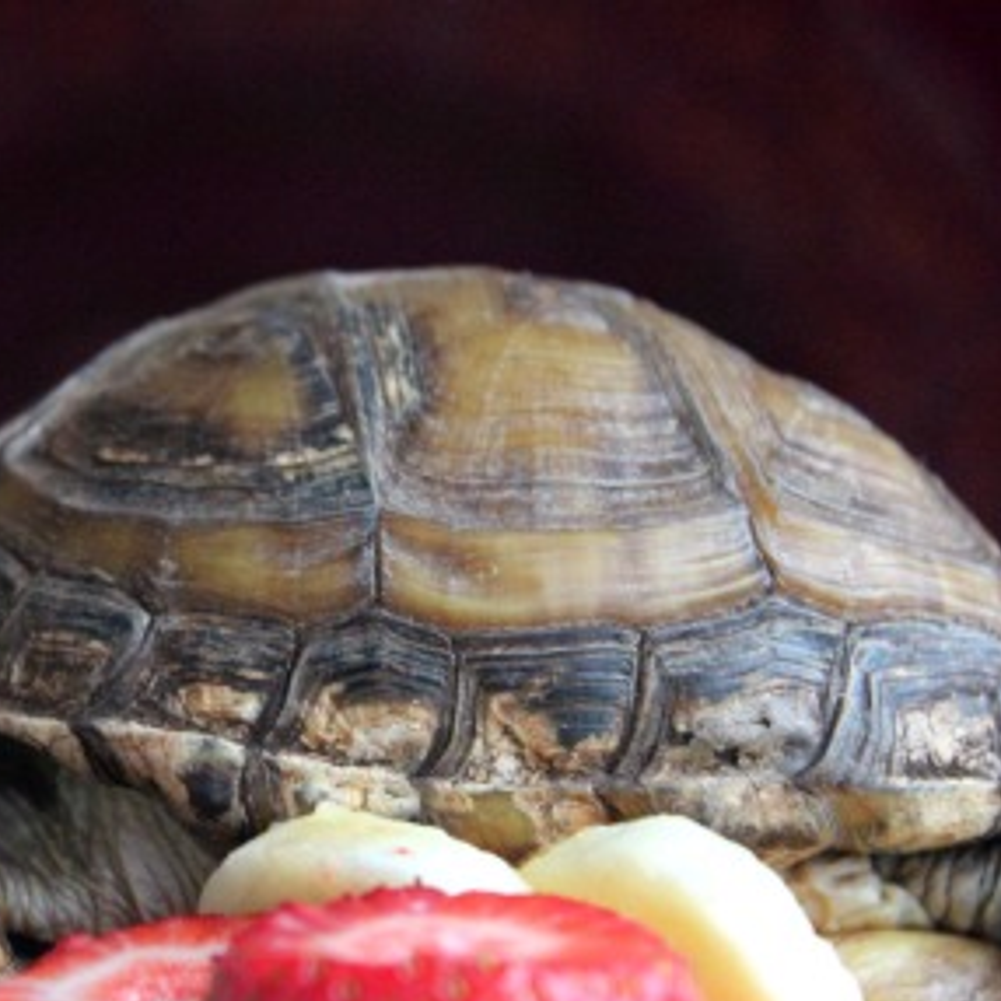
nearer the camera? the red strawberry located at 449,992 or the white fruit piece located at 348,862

the red strawberry

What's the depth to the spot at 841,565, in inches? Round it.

13 in

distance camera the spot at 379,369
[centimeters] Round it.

33 cm

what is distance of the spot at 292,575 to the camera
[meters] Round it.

0.31 m

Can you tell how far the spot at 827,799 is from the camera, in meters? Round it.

0.31 m

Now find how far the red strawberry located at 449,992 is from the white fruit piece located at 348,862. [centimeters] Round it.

4 cm

